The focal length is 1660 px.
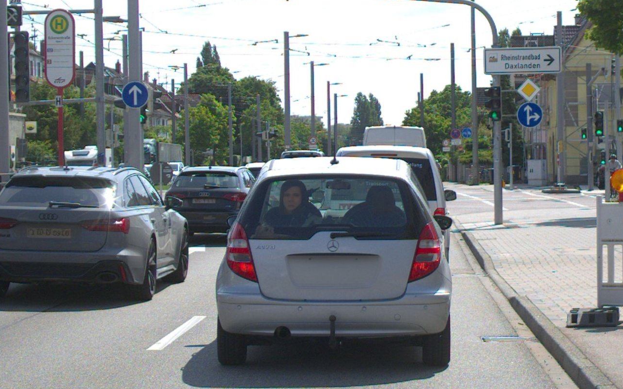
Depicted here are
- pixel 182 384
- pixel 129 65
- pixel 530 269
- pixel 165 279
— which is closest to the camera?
pixel 182 384

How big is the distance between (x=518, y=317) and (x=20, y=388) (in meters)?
6.97

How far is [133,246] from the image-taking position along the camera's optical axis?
1746cm

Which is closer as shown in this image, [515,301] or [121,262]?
[121,262]

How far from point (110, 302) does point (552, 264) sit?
322 inches

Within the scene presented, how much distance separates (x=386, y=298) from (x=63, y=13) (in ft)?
61.3

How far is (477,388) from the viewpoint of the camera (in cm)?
1146

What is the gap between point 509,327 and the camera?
15.8 metres

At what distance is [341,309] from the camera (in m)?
11.8

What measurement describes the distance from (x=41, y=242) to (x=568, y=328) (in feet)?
19.2

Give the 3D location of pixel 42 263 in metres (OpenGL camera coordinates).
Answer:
(-2.78, -0.71, -17.27)

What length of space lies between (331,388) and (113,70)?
73.5 feet

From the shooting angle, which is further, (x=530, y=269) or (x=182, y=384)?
(x=530, y=269)

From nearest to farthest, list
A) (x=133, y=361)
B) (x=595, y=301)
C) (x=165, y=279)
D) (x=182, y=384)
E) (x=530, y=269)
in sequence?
(x=182, y=384)
(x=133, y=361)
(x=595, y=301)
(x=165, y=279)
(x=530, y=269)

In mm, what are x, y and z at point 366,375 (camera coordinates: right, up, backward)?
(398, -1305, -12080)

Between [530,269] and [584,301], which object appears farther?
[530,269]

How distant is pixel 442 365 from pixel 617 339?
7.01ft

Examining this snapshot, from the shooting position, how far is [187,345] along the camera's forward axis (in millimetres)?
14306

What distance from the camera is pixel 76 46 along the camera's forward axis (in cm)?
2950

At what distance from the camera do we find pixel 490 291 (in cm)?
2052

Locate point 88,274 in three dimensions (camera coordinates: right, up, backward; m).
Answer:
(-2.31, -0.83, -17.32)

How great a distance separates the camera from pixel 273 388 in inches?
451

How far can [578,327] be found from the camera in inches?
577
